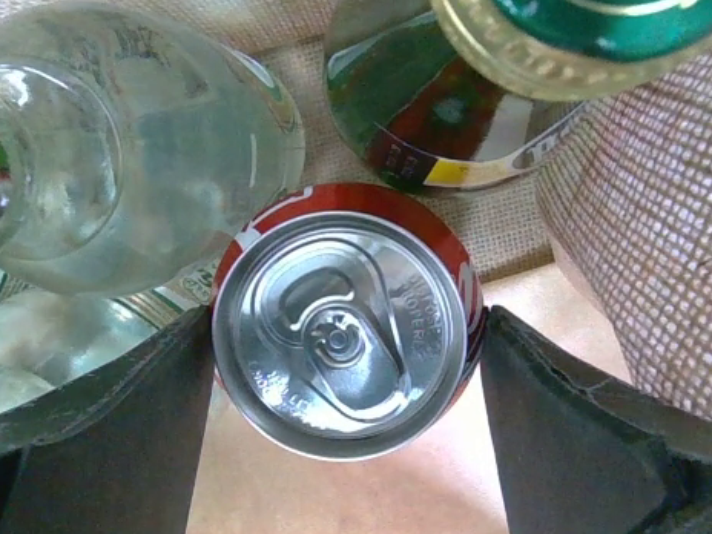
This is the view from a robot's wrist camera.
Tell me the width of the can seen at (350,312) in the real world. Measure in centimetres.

around 6.1 cm

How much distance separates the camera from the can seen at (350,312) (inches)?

around 5.1 in

